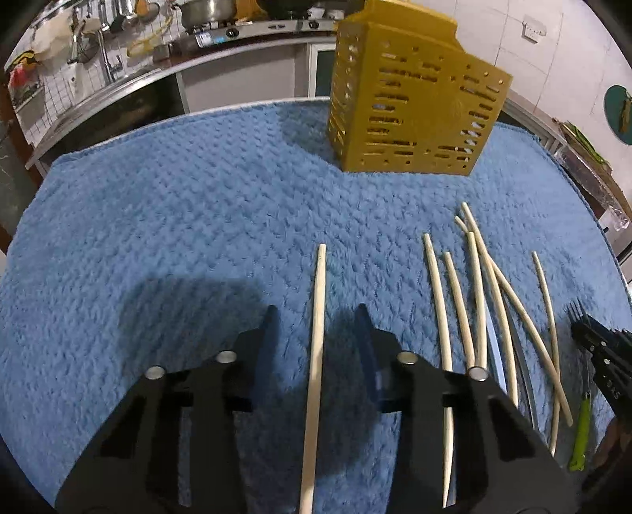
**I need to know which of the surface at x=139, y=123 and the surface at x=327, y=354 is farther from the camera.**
surface at x=139, y=123

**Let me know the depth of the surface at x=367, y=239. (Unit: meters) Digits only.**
0.164

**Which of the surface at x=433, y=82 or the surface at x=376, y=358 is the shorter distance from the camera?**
surface at x=376, y=358

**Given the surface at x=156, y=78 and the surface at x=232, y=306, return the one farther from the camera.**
surface at x=156, y=78

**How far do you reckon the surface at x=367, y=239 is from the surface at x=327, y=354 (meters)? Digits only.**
0.081

